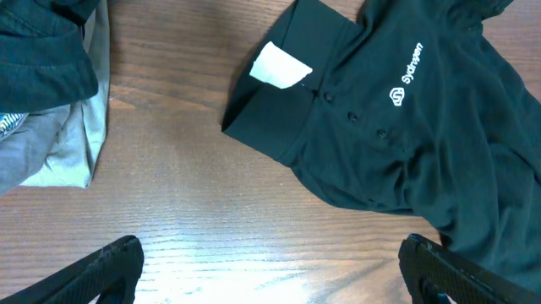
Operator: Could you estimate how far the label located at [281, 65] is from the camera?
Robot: Around 12.3 in
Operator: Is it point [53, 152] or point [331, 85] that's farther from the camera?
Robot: Point [331, 85]
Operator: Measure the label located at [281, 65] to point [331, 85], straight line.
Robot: Around 2.6 in
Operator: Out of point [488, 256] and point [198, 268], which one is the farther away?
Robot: Point [488, 256]
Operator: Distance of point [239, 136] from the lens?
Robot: Around 11.6 in
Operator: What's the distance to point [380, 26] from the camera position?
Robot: Around 13.4 in
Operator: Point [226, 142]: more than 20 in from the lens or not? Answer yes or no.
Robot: No
